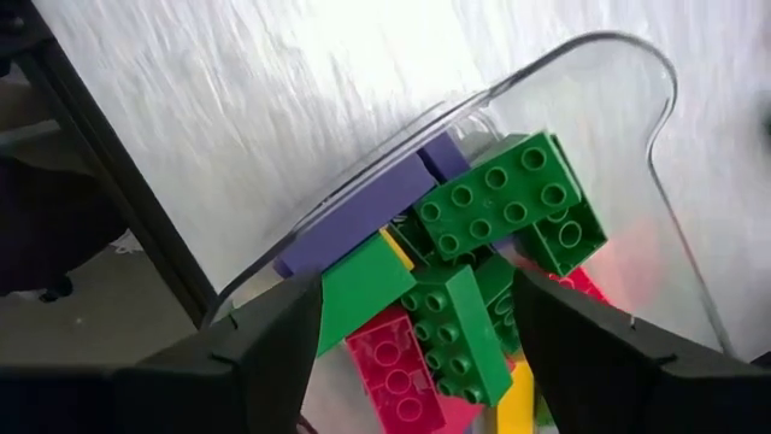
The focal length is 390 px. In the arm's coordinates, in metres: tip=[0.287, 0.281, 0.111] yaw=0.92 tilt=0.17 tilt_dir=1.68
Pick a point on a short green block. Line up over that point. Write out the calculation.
Short green block: pixel (365, 282)
Where the gripper would land: (388, 217)
Gap right in the image: about -0.012 m
Gap up in the image: about -0.028 m
Image right, in the arm's axes = (cos(yaw), sin(yaw)) = (cos(0.92), sin(0.92)) = (0.606, 0.796)
Image up, in the arm's axes = (-sin(yaw), cos(yaw)) = (-0.796, 0.606)
Move = gap right * image right + gap up * image up = -0.012 * (0.606, 0.796) + (-0.028) * (-0.796, 0.606) = (0.015, -0.027) m
Goal = tip + move = (0.287, 0.281) + (0.015, -0.027) = (0.302, 0.254) m
Distance to move = sqrt(0.015^2 + (-0.027)^2) = 0.031 m
Lined up before the move (within 0.02 m)? 0.031 >= 0.02, so no
